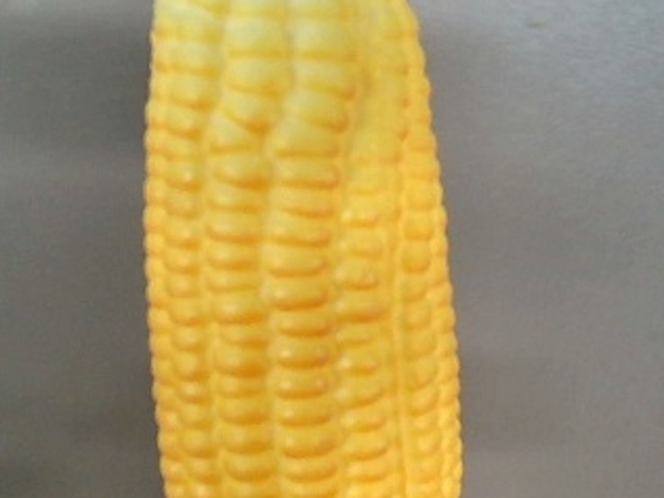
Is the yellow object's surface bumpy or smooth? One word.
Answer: bumpy
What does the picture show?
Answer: A close-up of a yellow corn cob upright in the frame against a plain grey surface.
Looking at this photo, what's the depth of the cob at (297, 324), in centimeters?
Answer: I'd estimate 10.6 centimeters.
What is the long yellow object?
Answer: a corn cob
